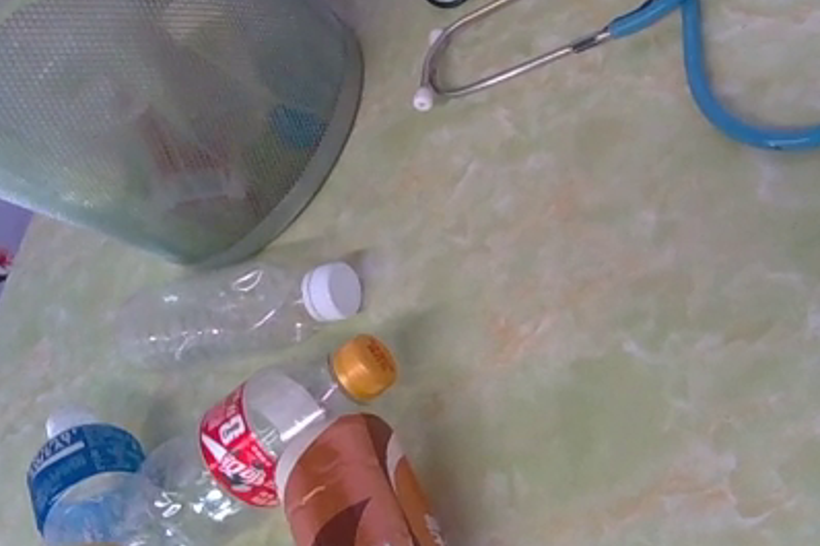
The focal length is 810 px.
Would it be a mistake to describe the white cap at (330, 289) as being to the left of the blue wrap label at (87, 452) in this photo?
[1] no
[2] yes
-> [2] yes
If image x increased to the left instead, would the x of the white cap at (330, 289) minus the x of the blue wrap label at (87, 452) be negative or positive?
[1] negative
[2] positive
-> [1] negative
